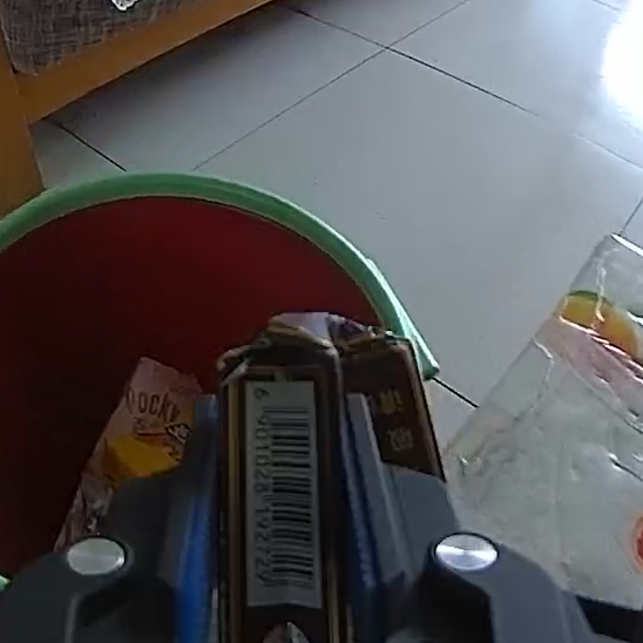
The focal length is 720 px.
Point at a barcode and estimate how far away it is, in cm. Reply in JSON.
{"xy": [282, 408], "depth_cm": 10.9}
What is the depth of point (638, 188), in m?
1.103
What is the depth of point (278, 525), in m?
0.096
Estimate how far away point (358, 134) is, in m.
1.204
